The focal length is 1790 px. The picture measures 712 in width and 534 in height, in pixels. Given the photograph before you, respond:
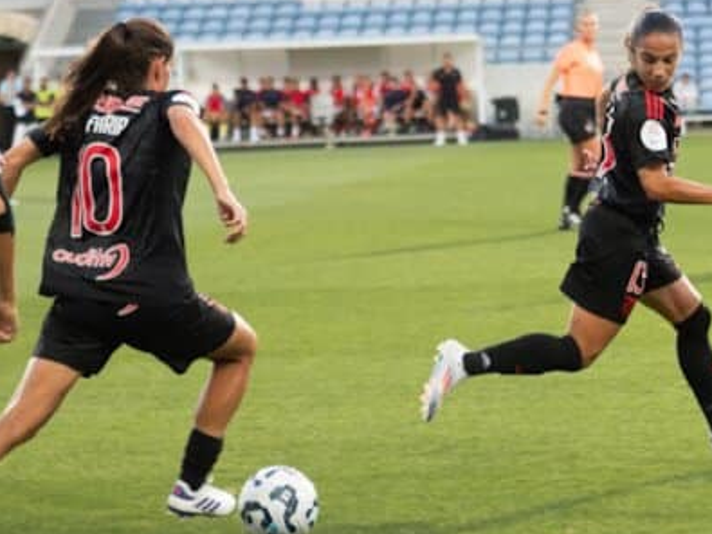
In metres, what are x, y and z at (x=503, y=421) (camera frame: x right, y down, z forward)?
(0.69, 0.72, 8.41)

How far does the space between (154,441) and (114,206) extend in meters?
2.53

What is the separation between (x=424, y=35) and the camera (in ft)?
130

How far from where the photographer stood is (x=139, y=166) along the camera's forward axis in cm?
592

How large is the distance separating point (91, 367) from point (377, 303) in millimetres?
6846

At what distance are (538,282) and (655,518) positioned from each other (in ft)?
24.2

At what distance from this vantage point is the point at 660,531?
245 inches

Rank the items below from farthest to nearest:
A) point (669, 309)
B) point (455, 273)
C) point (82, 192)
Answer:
1. point (455, 273)
2. point (669, 309)
3. point (82, 192)

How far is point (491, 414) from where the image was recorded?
8.60 metres

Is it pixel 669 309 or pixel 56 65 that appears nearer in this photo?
pixel 669 309

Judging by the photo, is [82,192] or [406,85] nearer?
[82,192]

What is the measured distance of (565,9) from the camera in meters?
41.5

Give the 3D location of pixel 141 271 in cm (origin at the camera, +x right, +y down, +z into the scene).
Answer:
(-71, 1, 593)

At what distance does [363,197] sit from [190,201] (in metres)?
2.23

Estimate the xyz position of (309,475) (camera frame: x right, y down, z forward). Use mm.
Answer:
(-193, 859, 7406)

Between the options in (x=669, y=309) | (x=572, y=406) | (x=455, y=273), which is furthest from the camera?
(x=455, y=273)

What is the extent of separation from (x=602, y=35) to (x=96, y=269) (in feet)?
122

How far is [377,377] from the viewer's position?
9.75 meters

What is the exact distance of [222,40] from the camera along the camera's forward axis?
41284 mm

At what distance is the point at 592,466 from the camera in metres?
7.34

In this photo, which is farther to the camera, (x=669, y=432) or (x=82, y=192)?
(x=669, y=432)

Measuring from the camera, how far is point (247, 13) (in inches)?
1694

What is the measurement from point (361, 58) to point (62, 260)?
1395 inches
